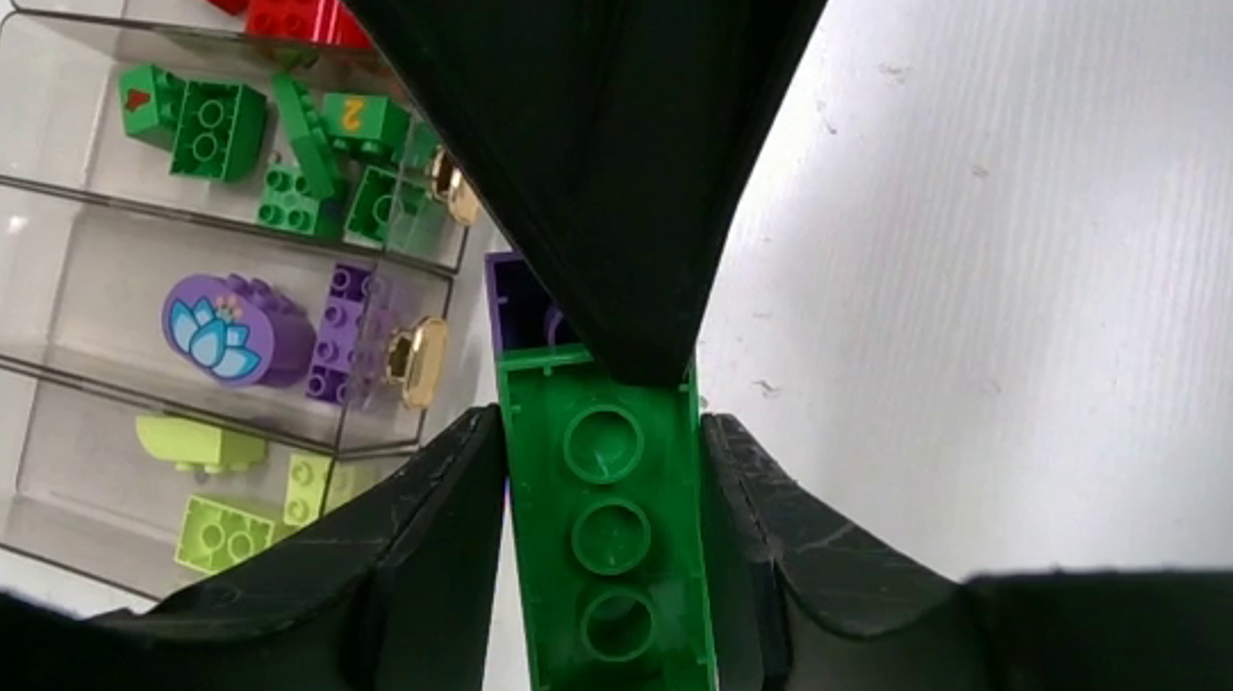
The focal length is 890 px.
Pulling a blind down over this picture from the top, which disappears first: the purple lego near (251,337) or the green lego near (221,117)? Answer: The green lego.
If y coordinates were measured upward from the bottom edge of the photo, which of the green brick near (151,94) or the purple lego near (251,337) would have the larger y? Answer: The green brick.
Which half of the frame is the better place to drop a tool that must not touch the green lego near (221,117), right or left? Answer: Right.
